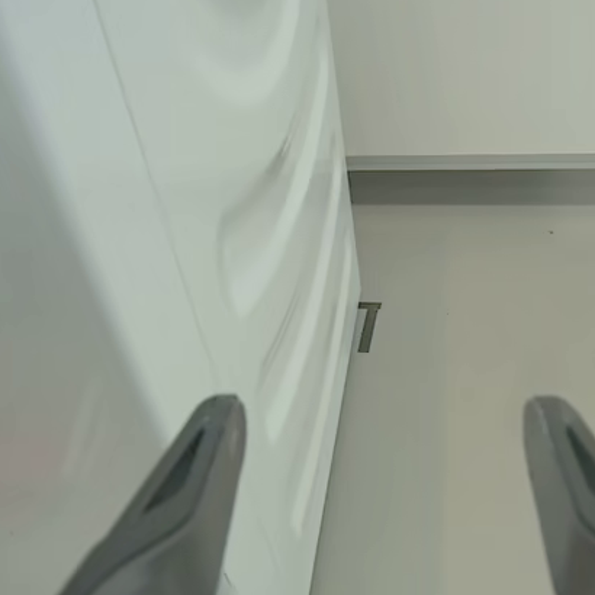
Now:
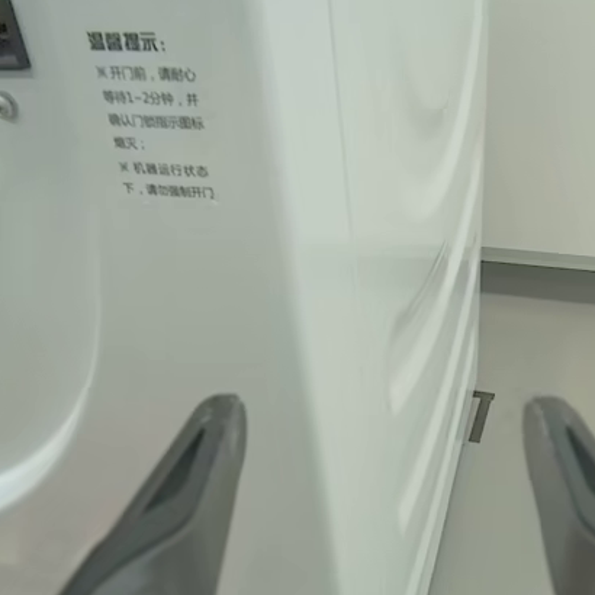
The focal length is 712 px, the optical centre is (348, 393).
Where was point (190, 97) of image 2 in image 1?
out of view
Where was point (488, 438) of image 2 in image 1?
[378, 347]
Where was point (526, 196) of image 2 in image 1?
[387, 94]
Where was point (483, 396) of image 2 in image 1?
[370, 307]
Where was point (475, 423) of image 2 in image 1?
[363, 333]
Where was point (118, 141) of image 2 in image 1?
out of view
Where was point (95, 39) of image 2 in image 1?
out of view
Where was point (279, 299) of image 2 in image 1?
[35, 176]
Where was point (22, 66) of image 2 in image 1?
out of view
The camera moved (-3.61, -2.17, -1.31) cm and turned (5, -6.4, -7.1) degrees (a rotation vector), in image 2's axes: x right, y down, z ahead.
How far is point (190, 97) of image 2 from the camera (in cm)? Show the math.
Match in image 1: out of view, so can't triangulate
Estimated depth ~ 19.5 cm
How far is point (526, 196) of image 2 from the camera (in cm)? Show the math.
Match in image 1: (387, 94)
Lens distortion: small
Without the rotation = (387, 94) rotated by (-5, 6.4, 7.1) degrees = (497, 172)
Parallax in x = 497 - 526 = -29 px
Pixels from centre = 497 - 348 = 149 px
Depth = (focal length * move right - pixels from centre * move ahead) / parallax = (712 * (-3.61) - 149 * (-1.31)) / (-29) = (-2570.32 - (-195.19)) / (-29) = -2375.13 / (-29) = 81.9 cm
